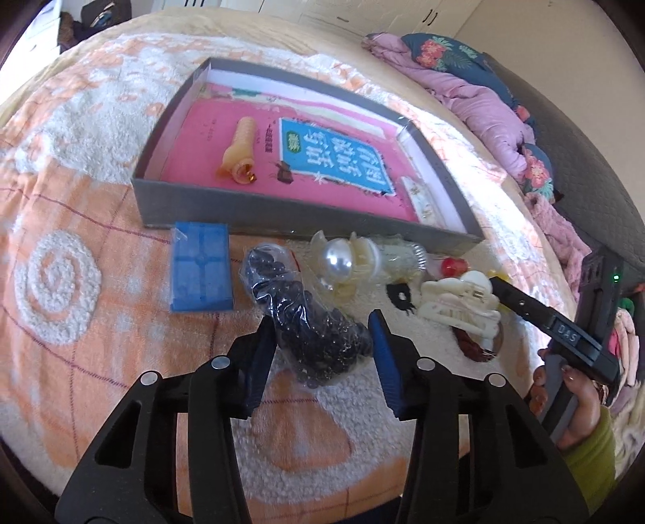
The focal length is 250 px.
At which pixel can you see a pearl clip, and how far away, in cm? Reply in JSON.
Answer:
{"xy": [341, 258], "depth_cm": 12.5}

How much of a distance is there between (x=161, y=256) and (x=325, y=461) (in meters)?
0.145

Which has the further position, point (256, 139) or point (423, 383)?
point (256, 139)

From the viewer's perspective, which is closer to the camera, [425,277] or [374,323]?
[374,323]

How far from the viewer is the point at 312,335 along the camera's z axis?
0.102 m

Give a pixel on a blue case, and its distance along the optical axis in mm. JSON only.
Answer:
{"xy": [202, 270], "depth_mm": 104}

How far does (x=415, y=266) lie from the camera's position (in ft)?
0.588

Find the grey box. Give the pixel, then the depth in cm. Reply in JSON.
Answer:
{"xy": [282, 218], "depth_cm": 14.1}

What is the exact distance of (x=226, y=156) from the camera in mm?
149

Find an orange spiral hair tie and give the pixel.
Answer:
(242,149)

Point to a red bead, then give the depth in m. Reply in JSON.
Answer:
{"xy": [454, 265], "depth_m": 0.197}

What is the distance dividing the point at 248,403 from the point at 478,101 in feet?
4.364

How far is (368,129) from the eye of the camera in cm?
31.1

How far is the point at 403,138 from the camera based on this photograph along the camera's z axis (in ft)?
1.107

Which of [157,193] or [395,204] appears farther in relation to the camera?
[395,204]

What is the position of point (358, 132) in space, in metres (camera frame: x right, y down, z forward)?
(0.046, -0.160, 0.289)

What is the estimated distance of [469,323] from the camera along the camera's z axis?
164 millimetres

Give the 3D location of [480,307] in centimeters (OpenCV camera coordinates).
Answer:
(11.5, 3.7, 15.2)

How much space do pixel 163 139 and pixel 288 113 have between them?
0.504ft

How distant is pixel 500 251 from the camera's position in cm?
29.0

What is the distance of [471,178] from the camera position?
399 mm

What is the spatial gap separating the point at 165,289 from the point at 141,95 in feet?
0.775
